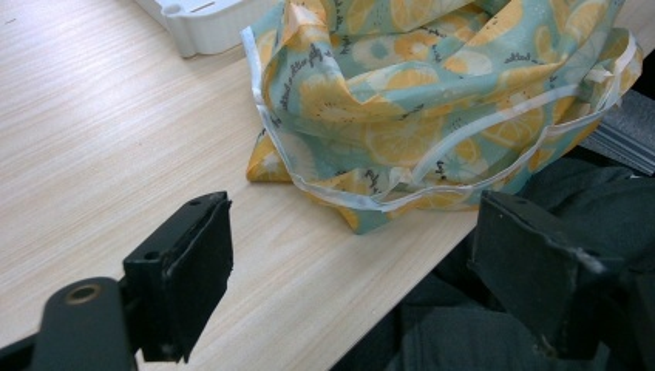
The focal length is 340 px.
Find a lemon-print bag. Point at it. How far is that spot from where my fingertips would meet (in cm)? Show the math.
Where the fingertips would meet: at (356, 207), depth: about 11.4 cm
Lemon-print bag: at (431, 99), depth: about 13.5 cm
Forward = object depth - fingertip depth = 13.5 - 11.4 = 2.1 cm
Right of the fingertips: about 3.2 cm
Down from the fingertips: about -4.2 cm
Distance = sqrt(forward^2 + right^2 + down^2) = sqrt(2.1^2 + 3.2^2 + (-4.2)^2) = 5.7 cm
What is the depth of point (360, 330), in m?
0.167
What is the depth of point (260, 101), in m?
0.210
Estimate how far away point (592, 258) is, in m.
0.062
